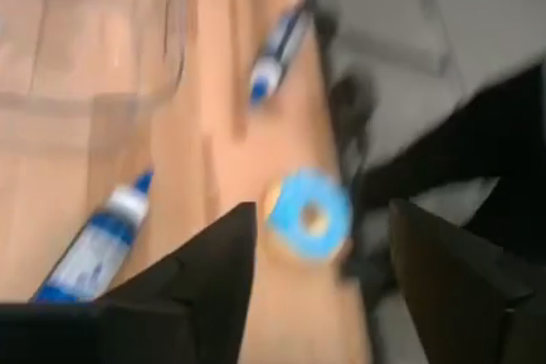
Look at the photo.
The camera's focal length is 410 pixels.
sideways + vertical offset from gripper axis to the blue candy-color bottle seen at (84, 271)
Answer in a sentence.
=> In the end effector's frame, pointing the fingers straight at the blue candy-color bottle seen at (84, 271) calls for a shift of 13.8 cm to the left and 10.3 cm down.
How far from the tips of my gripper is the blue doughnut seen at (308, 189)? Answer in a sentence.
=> The blue doughnut seen at (308, 189) lies roughly 25.8 cm from the fingertips.
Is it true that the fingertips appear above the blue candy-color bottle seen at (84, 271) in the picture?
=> Yes.
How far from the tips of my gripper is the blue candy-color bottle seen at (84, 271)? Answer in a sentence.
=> The blue candy-color bottle seen at (84, 271) lies roughly 20.5 cm from the fingertips.
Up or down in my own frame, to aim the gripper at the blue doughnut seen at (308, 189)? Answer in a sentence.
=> In the tool frame, pointing straight at the blue doughnut seen at (308, 189) requires the gripper to move down.
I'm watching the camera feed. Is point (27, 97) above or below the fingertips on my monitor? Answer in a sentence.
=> Point (27, 97) appears above the fingertips in the picture.
